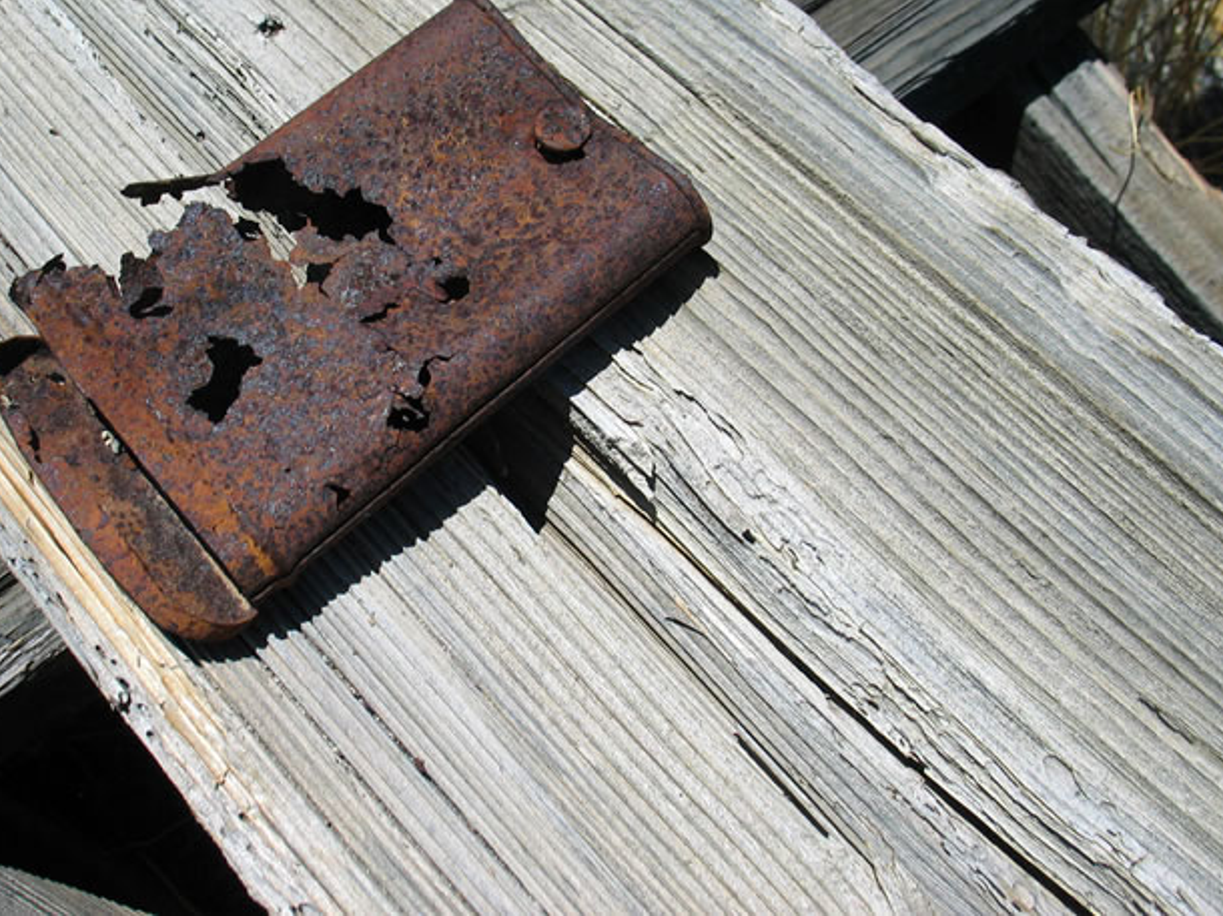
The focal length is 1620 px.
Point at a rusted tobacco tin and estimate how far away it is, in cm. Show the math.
Pixel: (329, 329)
Edges: (65, 510), (600, 119)
Apparent span = √((600 − 65)² + (510 − 119)²) = 663 px
Actual span ≈ 10.3 cm
Depth = focal length × actual span / apparent span = 1620 × 10.3 / 663 = 25.2 cm
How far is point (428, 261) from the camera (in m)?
0.26
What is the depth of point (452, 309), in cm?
25.2
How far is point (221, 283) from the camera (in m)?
0.25
